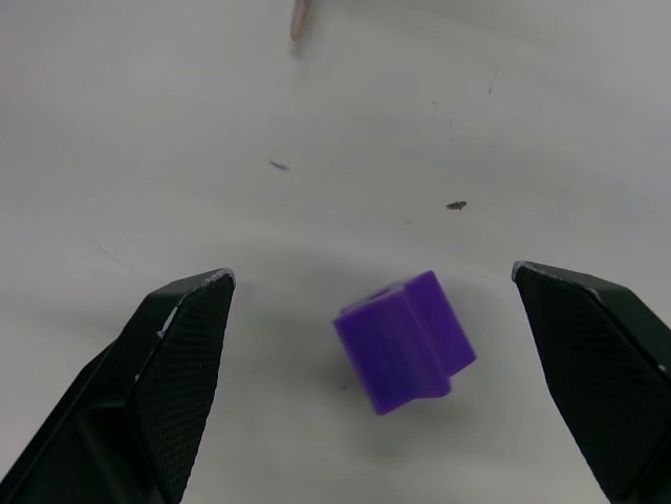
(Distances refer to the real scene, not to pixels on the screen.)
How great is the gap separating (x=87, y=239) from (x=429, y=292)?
0.100m

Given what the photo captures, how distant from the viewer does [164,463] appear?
6.4 centimetres

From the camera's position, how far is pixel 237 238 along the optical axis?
126mm

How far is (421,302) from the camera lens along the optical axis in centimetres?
10.8

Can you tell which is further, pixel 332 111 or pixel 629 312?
pixel 332 111

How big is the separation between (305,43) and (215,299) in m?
0.096

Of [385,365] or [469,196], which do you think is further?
[469,196]

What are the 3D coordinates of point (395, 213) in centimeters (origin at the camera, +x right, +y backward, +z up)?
(2.0, -13.6, 1.2)

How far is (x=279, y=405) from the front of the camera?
103 millimetres

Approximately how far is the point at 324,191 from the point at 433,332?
2.23 inches

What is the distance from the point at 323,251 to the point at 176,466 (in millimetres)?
74

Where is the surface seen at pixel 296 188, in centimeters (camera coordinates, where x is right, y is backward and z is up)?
(-1.2, -13.2, 1.9)

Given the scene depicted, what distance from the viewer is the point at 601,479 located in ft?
0.233

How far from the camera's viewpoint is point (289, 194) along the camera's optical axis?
13.2 centimetres

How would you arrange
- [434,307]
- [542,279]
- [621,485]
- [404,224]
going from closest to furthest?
1. [621,485]
2. [542,279]
3. [434,307]
4. [404,224]

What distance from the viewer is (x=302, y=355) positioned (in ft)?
0.370

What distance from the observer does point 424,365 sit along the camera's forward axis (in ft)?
0.323
